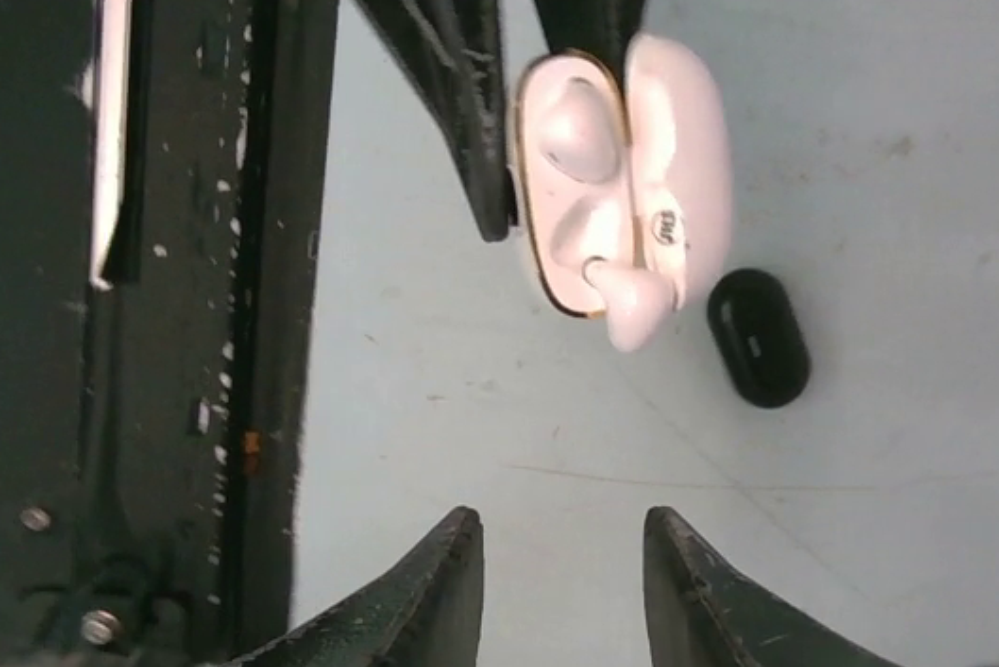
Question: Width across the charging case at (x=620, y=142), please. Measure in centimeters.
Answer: Around 4.2 cm across.

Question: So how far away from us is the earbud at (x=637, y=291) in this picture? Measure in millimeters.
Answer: 162 mm or so.

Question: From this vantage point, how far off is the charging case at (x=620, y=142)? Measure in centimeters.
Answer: Around 16.1 cm.

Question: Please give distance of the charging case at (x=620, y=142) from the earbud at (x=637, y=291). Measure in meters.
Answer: It's about 0.030 m.

